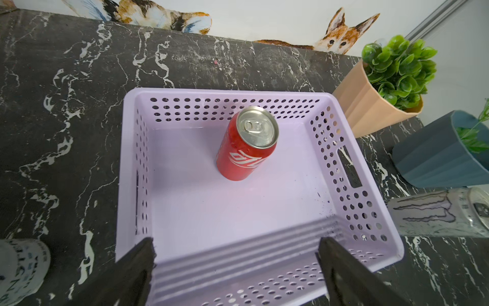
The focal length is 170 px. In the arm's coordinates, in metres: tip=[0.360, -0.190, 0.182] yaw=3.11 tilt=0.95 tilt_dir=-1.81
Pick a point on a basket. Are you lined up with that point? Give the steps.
Basket: at (236, 235)
Spot straight below the gripper: (205, 241)
Error right in the picture ≈ 0.046 m
Error up in the picture ≈ 0.007 m
Picture right, in the arm's axes = (cos(yaw), sin(yaw)) = (cos(3.11), sin(3.11)) = (-1.000, 0.032)
Picture up, in the arm's axes = (-sin(yaw), cos(yaw)) = (-0.032, -1.000)
Move = error right * picture right + error up * picture up = 0.046 * (-1.000, 0.032) + 0.007 * (-0.032, -1.000) = (-0.046, -0.006) m
New position = tip + move = (0.360, -0.190) + (-0.046, -0.006) = (0.314, -0.196) m
Distance to move = sqrt((-0.046)^2 + (-0.006)^2) = 0.046 m
Lined up (within 0.02 m)? 0.046 >= 0.02, so no
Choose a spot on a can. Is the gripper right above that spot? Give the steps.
Can: at (440, 213)
Spot straight below the gripper: (205, 241)
Error right in the picture ≈ 0.318 m
Error up in the picture ≈ 0.032 m
Picture right, in the arm's axes = (cos(yaw), sin(yaw)) = (cos(3.11), sin(3.11)) = (-1.000, 0.032)
Picture up, in the arm's axes = (-sin(yaw), cos(yaw)) = (-0.032, -1.000)
Move = error right * picture right + error up * picture up = 0.318 * (-1.000, 0.032) + 0.032 * (-0.032, -1.000) = (-0.319, -0.022) m
New position = tip + move = (0.360, -0.190) + (-0.319, -0.022) = (0.041, -0.212) m
Distance to move = sqrt((-0.319)^2 + (-0.022)^2) = 0.320 m
Lined up (within 0.02 m)? 0.320 >= 0.02, so no
